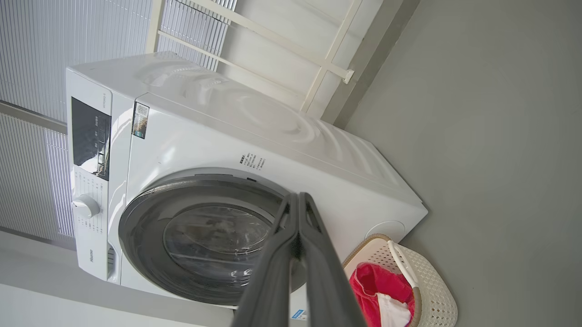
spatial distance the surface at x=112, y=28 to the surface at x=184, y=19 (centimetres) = 38.6
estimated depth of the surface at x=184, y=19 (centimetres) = 106.0
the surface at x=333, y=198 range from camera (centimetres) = 50.3
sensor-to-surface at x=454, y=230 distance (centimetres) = 48.3
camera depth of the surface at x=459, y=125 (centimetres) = 56.1
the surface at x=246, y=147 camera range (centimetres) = 43.6
